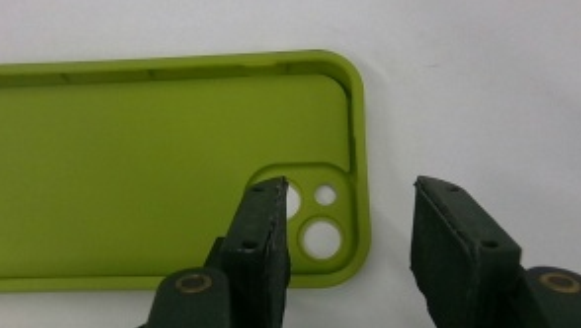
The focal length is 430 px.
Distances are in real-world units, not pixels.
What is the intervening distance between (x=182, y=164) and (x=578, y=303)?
11.9cm

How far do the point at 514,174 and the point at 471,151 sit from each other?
0.63 inches

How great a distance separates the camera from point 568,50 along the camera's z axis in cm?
14.6

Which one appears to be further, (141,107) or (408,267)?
(141,107)

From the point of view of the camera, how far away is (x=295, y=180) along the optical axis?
14.3 cm

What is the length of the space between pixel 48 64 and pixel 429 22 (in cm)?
13.4

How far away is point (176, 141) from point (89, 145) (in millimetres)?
30

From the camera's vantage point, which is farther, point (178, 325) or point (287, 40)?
point (287, 40)

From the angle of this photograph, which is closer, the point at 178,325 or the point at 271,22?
the point at 178,325

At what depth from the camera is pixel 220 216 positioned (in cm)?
14.3

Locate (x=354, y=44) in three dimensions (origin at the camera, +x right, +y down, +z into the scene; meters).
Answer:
(0.023, -0.043, 0.154)

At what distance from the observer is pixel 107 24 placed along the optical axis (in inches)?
6.50

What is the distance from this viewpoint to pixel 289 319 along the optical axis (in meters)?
0.133

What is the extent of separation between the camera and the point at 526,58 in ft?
0.482

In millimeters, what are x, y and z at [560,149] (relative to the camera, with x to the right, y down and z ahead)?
(90, -5, 138)

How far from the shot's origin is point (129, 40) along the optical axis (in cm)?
16.3

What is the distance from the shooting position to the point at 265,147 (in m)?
0.147

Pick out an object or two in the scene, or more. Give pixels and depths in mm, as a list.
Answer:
- case (123, 164): 149 mm
